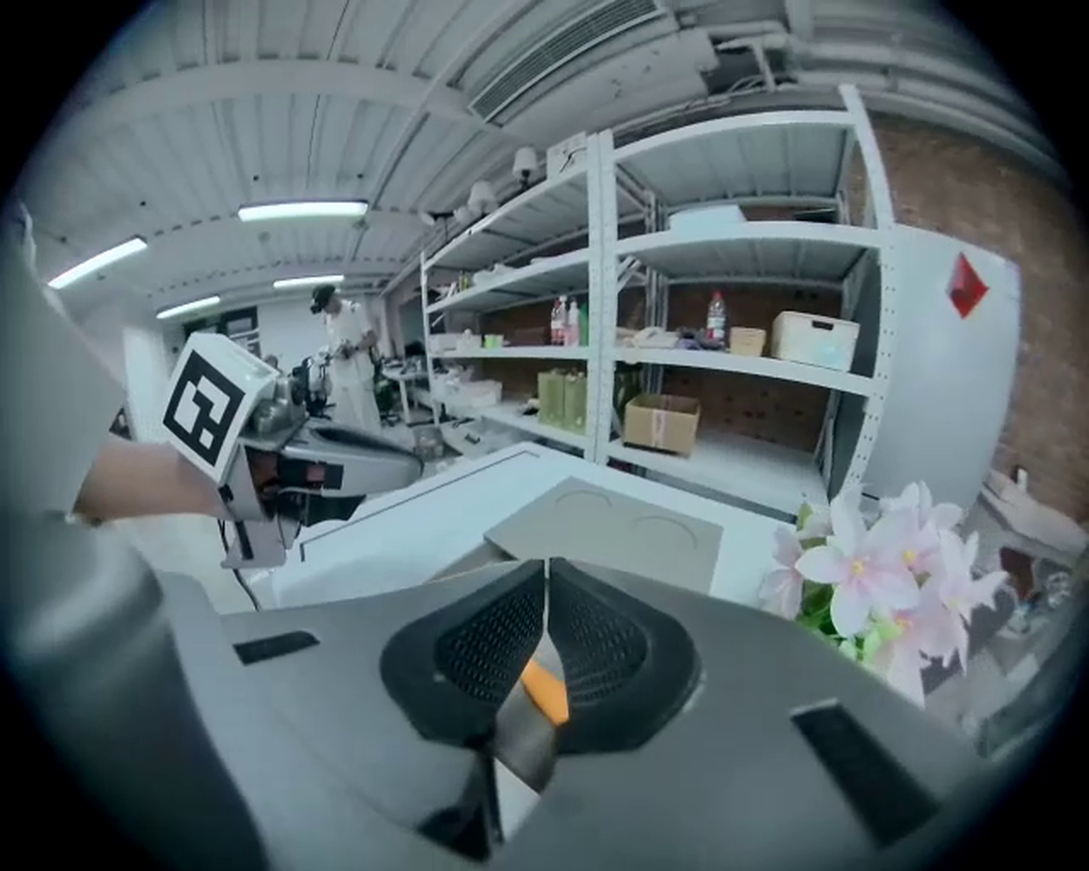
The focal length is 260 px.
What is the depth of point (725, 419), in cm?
127.9
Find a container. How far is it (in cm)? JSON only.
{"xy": [659, 422], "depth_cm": 94.8}
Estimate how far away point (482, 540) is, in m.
0.34
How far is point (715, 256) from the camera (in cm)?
78.9
